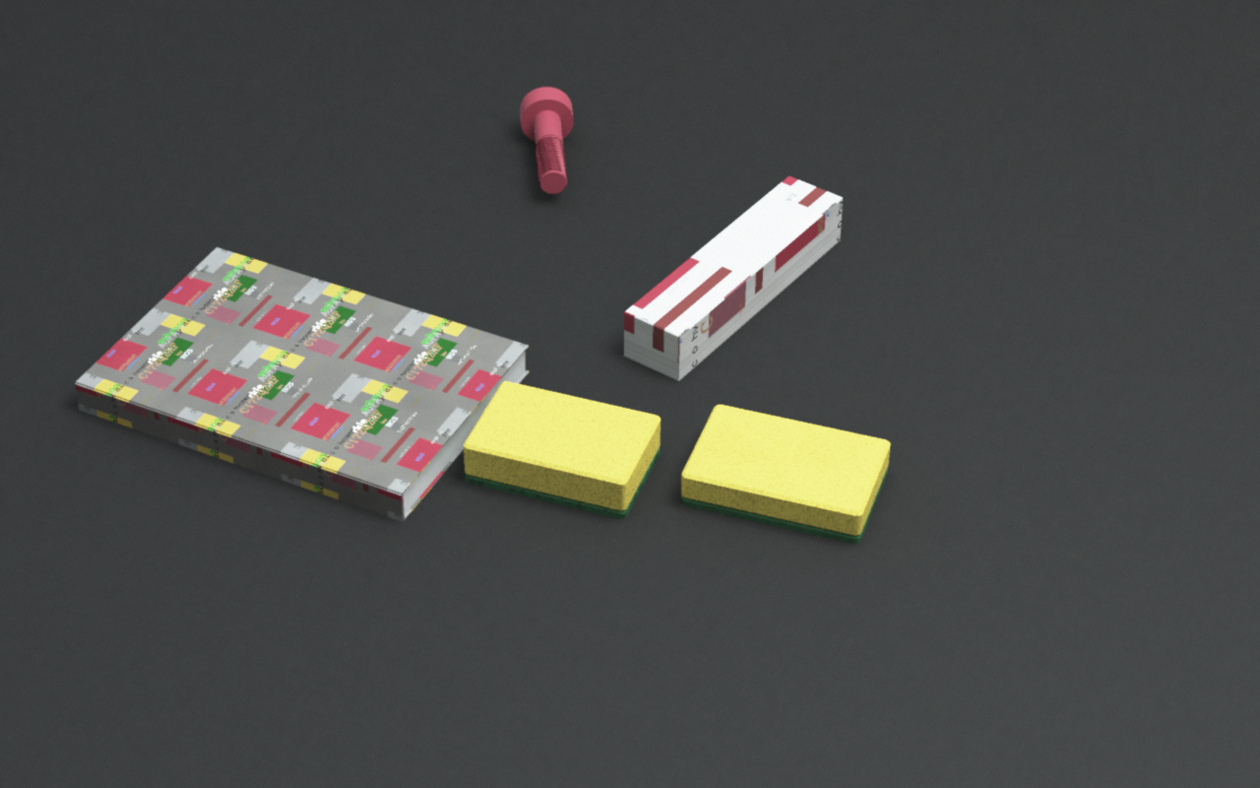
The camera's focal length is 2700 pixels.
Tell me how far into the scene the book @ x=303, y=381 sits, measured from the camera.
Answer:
171 cm
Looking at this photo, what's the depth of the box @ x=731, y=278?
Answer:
177 cm
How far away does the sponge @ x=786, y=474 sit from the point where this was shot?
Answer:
163 cm
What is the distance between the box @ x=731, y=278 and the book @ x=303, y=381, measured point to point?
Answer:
29 cm
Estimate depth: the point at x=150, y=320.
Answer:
176 cm
